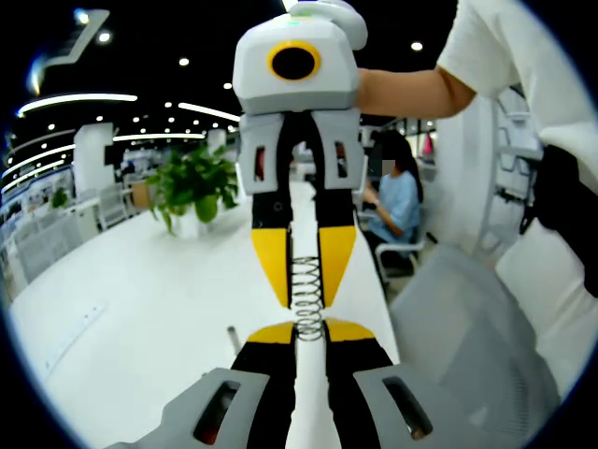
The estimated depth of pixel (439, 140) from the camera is 2176 millimetres.
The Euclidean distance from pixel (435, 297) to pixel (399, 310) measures 79 millimetres.
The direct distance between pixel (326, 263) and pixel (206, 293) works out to 341 millimetres.
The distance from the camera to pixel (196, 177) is 511 millimetres.
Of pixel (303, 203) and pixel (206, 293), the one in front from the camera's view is pixel (206, 293).
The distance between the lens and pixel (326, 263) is 109 millimetres.
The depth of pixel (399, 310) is 301 millimetres.
